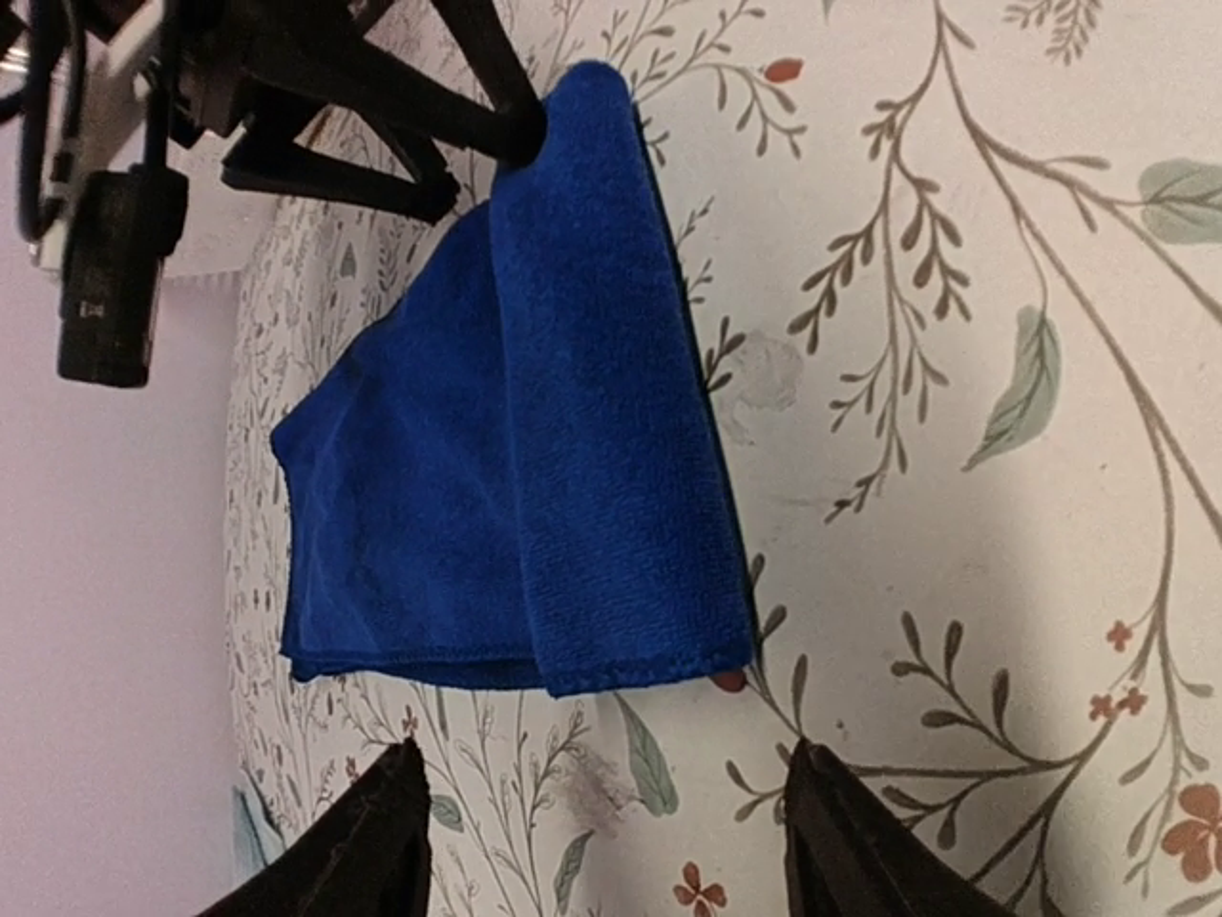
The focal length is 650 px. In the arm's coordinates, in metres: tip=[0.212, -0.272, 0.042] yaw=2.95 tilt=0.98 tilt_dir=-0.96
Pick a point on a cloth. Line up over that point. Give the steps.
Cloth: at (489, 507)
Spot straight below the gripper: (749, 731)
Error right in the picture ≈ -0.077 m
Error up in the picture ≈ 0.050 m
Picture right, in the arm's axes = (cos(yaw), sin(yaw)) = (cos(2.95), sin(2.95)) = (-0.982, 0.190)
Picture up, in the arm's axes = (-sin(yaw), cos(yaw)) = (-0.190, -0.982)
Move = error right × picture right + error up × picture up = -0.077 × (-0.982, 0.190) + 0.050 × (-0.190, -0.982) = (0.066, -0.064) m
Target = tip + move = (0.212, -0.272) + (0.066, -0.064) = (0.278, -0.336) m
Length of the move = √(0.066² + (-0.064)²) = 0.092 m
Lined up before moving (within 0.02 m)? 0.092 ≥ 0.02, so no
